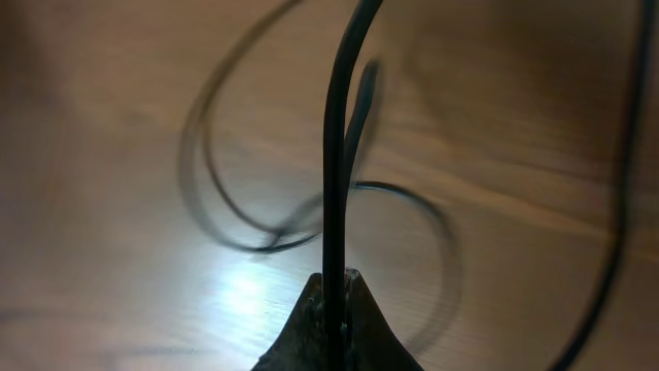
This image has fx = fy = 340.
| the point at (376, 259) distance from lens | 0.285 metres. |
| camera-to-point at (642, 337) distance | 0.283 metres. |
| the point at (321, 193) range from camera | 0.282 metres. |
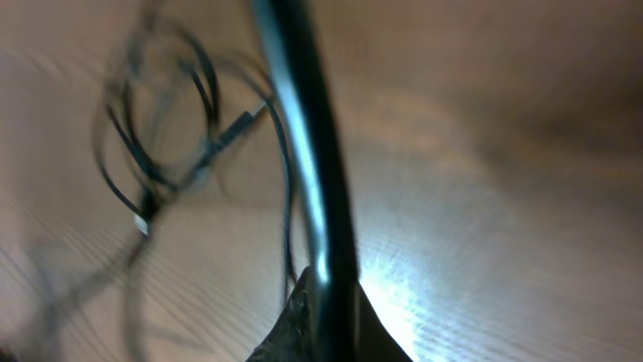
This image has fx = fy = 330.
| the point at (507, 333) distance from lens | 0.156 metres. |
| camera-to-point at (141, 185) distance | 0.287 metres. |
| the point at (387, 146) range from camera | 0.184 metres. |
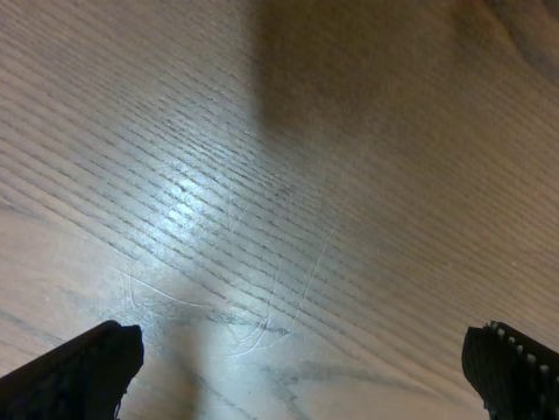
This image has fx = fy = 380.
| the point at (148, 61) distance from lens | 0.168 metres. |
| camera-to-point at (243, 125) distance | 0.177 metres. |
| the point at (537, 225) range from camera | 0.191 metres. |
